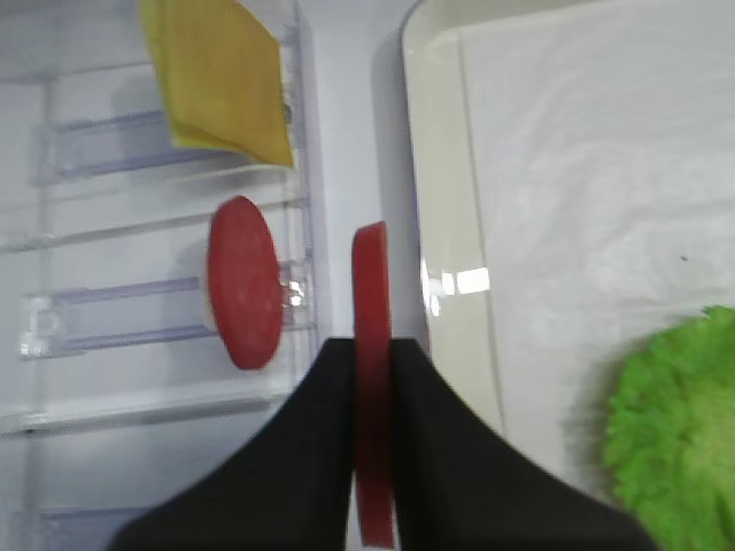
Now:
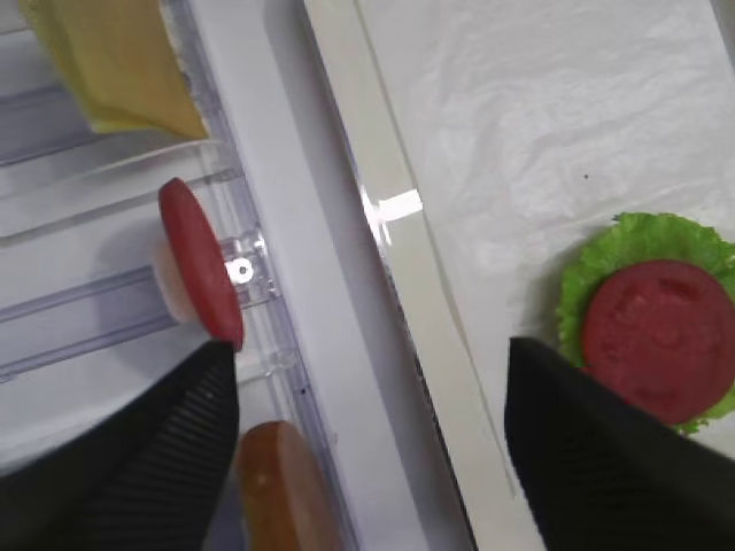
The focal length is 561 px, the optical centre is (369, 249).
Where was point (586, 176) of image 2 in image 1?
[683, 258]
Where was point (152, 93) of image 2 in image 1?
[235, 117]
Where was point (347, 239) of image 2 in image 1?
[402, 282]
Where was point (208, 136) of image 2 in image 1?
[293, 165]
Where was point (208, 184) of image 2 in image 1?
[285, 208]
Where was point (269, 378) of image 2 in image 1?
hidden
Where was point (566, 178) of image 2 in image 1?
[657, 257]
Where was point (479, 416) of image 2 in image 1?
hidden
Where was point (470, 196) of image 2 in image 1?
[539, 259]
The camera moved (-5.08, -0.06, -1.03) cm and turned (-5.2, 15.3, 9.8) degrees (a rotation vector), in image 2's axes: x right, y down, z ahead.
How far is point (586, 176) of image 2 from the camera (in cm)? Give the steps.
In image 1: (683, 258)
Lens distortion: small
With the camera's turn undone = (683, 258) rotated by (5.2, -15.3, -9.8) degrees = (503, 172)
Shift in x = 503 − 586 = -83 px
Pixels from centre = 503 − 369 = 134 px
Depth = (focal length × move right − pixels from centre × move ahead) ÷ shift = (561 × (-5.08) − 134 × (-1.03)) ÷ (-83) = (-2849.88 − (-138.02)) ÷ (-83) = -2711.86 ÷ (-83) = 32.7 cm
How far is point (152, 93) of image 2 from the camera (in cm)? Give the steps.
In image 1: (235, 117)
Lens distortion: small
With the camera's turn undone = (235, 117) rotated by (5.2, -15.3, -9.8) degrees = (26, 86)
Shift in x = 26 − 152 = -126 px
Pixels from centre = 26 − 369 = -343 px
Depth = (focal length × move right − pixels from centre × move ahead) ÷ shift = (561 × (-5.08) − (-343) × (-1.03)) ÷ (-126) = (-2849.88 − 353.29) ÷ (-126) = -3203.17 ÷ (-126) = 25.4 cm
